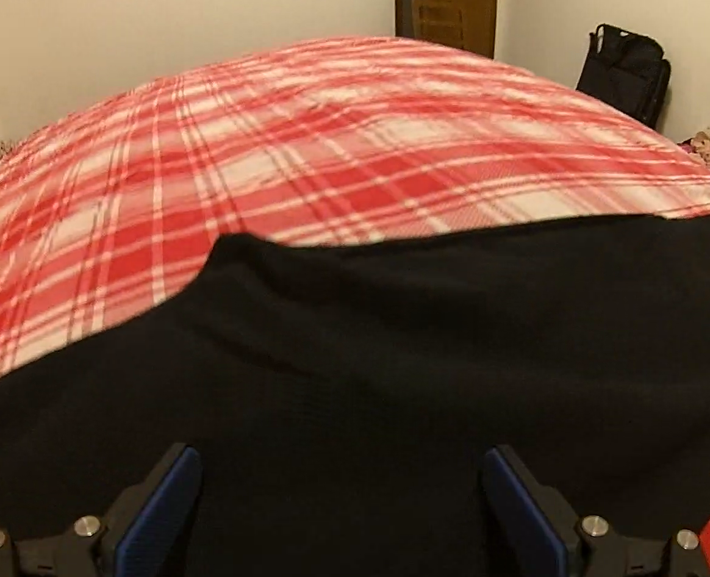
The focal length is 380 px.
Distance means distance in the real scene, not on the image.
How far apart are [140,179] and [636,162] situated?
1.784 ft

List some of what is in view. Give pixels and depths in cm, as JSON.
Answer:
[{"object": "pants", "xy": [411, 369], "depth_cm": 13.2}]

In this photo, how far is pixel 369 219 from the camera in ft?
0.725

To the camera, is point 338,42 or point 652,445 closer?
point 652,445

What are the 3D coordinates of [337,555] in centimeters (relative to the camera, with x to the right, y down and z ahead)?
(-0.4, 7.5, 8.6)

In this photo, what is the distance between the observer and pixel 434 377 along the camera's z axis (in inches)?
5.09

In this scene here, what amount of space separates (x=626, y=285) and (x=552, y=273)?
0.054m

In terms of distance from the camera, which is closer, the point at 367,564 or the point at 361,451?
the point at 367,564

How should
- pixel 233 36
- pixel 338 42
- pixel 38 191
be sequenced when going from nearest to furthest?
1. pixel 38 191
2. pixel 338 42
3. pixel 233 36

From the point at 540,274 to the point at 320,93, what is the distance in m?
0.409

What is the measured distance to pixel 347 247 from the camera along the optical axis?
192mm

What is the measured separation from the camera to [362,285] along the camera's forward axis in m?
0.159

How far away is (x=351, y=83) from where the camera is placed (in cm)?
50.0

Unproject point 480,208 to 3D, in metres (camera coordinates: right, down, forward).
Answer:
(0.080, -0.053, 0.229)

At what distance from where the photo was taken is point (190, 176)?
28.9 cm

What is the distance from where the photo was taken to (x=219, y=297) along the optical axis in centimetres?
15.8

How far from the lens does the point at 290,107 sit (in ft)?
1.390

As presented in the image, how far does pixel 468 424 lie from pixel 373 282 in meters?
0.072
